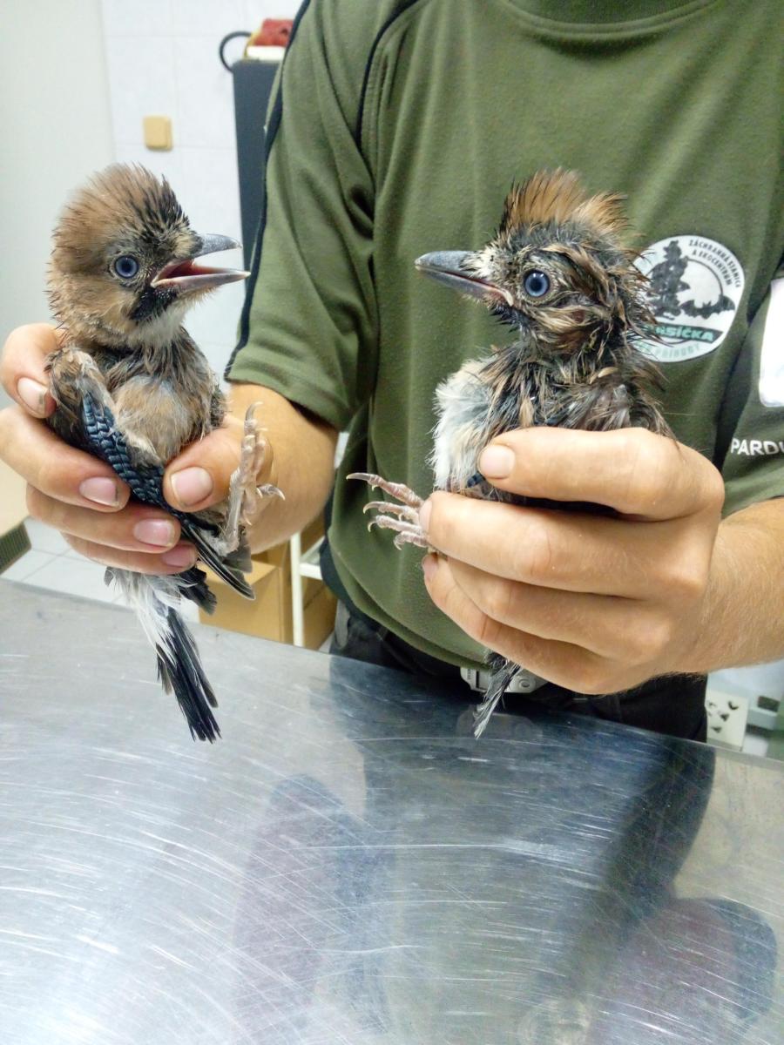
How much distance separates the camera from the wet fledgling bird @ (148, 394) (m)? 0.368 m
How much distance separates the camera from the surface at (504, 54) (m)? 0.424 m
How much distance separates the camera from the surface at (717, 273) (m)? 0.420 m
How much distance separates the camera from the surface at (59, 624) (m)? 0.534 m
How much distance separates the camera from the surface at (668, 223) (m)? 0.418 m
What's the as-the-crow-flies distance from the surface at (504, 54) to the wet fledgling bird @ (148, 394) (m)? 0.201 m
